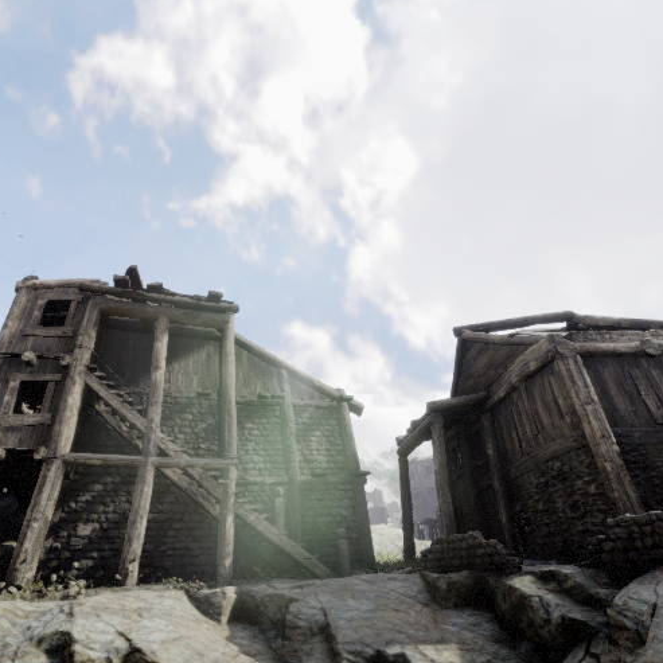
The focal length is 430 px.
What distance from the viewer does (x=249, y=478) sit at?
14873mm

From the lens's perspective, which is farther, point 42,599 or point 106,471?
point 106,471

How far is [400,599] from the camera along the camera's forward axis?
9898 mm

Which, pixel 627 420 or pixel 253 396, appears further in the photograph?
pixel 253 396

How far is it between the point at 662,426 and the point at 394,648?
8.66m

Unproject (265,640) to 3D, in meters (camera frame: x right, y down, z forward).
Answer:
(-1.43, 6.48, 9.32)

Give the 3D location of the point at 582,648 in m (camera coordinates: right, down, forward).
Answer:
(3.90, 4.97, 7.35)

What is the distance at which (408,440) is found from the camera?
18573 millimetres

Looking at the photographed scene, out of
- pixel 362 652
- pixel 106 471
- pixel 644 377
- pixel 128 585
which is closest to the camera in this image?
pixel 362 652

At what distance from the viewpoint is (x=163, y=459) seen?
12.1m

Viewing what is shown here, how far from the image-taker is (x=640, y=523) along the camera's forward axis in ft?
25.5

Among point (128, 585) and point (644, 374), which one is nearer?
point (128, 585)

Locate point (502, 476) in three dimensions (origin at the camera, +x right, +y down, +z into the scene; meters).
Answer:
(5.66, 4.86, 15.22)

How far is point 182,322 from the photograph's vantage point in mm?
14548

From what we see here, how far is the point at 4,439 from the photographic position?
11.0 meters

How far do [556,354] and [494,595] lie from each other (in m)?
6.48

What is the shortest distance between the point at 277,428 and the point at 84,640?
32.1 ft

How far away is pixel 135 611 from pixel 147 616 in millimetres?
271

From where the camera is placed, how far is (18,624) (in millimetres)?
7001

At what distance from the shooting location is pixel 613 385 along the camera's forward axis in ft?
40.2

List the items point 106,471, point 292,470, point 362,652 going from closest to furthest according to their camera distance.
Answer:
1. point 362,652
2. point 106,471
3. point 292,470

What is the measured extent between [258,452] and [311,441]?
208 cm

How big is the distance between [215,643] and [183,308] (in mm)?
10648
